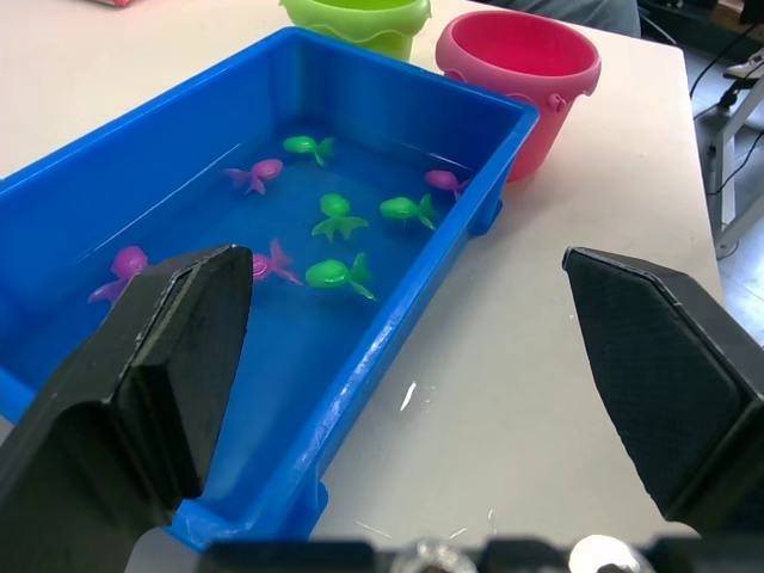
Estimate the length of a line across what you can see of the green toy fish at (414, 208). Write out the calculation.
Actual size ≈ 3.8 cm
Opposite edges: (386, 201), (437, 214)
Size in pixels = √((437 - 386)² + (214 - 201)²) = 53 px
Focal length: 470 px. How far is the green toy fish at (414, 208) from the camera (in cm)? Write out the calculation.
Depth = focal length · actual size / size in pixels = 470 · 3.8 / 53 = 33.7 cm
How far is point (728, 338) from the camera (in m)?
0.063
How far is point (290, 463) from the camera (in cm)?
15.4
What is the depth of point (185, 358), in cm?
6.3
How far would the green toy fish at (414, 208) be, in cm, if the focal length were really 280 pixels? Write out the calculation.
Depth = focal length · actual size / size in pixels = 280 · 3.8 / 53 = 20.1 cm
